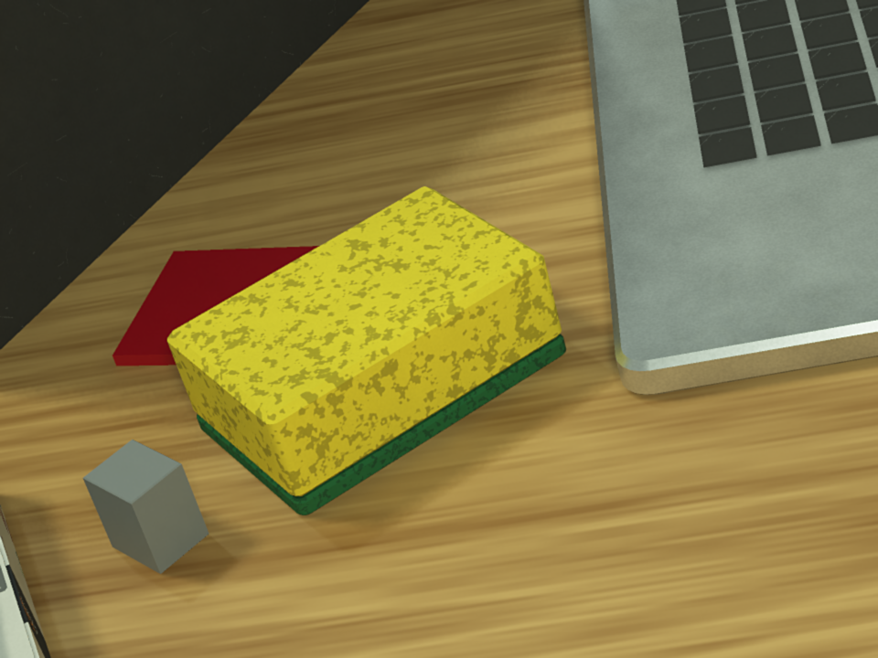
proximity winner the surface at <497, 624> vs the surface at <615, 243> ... the surface at <497, 624>
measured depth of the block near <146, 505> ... 56 centimeters
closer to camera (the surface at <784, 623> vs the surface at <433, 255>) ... the surface at <784, 623>
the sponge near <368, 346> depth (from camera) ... 57 centimeters
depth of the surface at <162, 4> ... 71 centimeters
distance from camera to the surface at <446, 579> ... 54 centimeters
